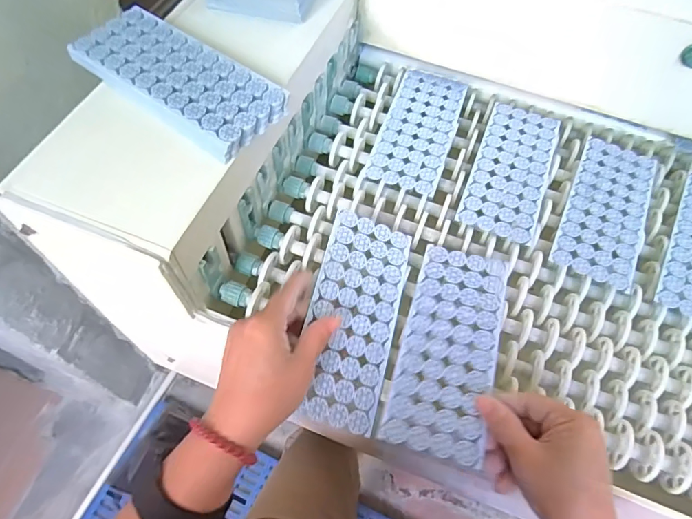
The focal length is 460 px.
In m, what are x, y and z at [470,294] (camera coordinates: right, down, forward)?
(0.114, 0.033, 0.426)

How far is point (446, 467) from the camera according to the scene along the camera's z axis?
1.213 m

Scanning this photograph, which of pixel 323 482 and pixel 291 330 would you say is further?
pixel 323 482

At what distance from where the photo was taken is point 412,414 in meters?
0.364

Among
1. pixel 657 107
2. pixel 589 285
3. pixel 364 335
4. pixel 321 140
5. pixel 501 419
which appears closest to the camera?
pixel 501 419

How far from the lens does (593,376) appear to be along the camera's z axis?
15.97 inches

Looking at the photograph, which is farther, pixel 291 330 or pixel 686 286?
pixel 686 286

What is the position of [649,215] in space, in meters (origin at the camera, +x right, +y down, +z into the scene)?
(0.330, -0.048, 0.502)

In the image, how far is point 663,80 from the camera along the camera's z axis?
581 millimetres

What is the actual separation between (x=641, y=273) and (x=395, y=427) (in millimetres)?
317

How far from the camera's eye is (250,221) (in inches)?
17.99

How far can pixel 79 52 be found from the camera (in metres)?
0.412

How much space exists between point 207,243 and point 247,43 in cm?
21.6

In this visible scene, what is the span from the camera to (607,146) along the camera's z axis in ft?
1.770

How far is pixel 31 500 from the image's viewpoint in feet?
3.824

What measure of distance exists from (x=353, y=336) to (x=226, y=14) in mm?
355

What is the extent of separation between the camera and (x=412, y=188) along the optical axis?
0.495m

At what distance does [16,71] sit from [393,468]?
1.145 metres

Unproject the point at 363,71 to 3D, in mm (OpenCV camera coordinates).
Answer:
(23, -249, 613)

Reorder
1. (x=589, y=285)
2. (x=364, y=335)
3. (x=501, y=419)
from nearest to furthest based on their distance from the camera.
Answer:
(x=501, y=419)
(x=364, y=335)
(x=589, y=285)

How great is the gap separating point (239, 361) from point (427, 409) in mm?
153

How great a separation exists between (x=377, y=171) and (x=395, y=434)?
27.1 cm
